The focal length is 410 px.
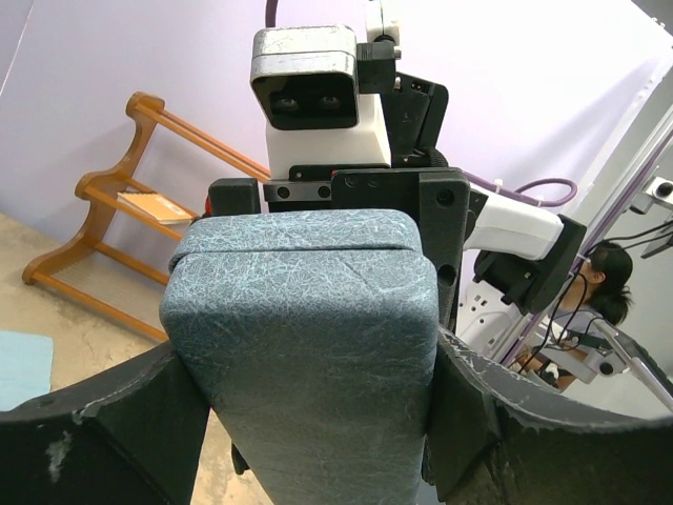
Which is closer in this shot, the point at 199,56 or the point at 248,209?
the point at 248,209

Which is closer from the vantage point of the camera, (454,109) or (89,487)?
(89,487)

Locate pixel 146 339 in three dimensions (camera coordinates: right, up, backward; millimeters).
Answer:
(-295, -126, -615)

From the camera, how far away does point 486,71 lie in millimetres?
708

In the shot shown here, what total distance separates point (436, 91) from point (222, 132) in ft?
1.809

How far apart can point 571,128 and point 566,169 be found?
74mm

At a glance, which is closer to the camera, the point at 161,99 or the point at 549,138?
the point at 161,99

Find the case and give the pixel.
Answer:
(305, 337)

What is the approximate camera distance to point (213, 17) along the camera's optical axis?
67.5 centimetres

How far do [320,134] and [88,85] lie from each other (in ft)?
2.320

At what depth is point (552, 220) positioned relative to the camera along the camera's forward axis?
42.1 cm

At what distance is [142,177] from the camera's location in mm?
735

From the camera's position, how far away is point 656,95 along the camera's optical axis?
0.720 metres

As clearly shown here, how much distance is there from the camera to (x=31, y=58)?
2.260 feet

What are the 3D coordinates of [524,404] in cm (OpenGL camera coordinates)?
(3.4, -2.8, -7.6)

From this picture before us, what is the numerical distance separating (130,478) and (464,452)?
71 mm

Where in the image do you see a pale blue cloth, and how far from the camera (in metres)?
[21,363], 0.462 metres

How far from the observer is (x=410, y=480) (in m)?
0.141

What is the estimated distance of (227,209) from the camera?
0.605 ft
